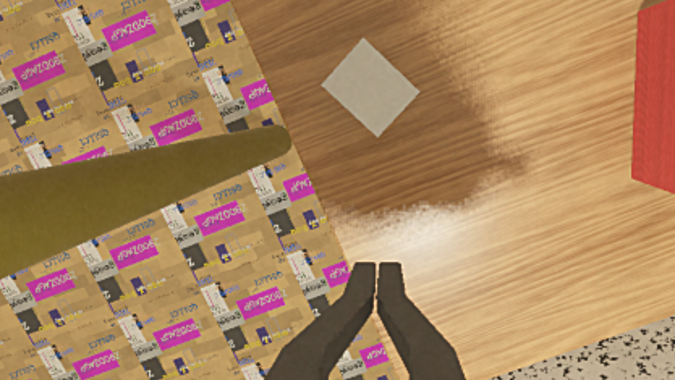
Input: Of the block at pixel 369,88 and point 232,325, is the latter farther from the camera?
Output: Yes.
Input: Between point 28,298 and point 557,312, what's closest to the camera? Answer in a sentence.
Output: That would be point 557,312.
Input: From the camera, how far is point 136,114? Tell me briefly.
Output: About 1.189 metres.
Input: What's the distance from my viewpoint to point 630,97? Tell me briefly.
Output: Estimated at 0.194 metres.
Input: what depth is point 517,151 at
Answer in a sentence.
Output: The depth is 0.213 metres.
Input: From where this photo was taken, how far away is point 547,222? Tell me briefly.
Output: Looks like 0.219 metres.
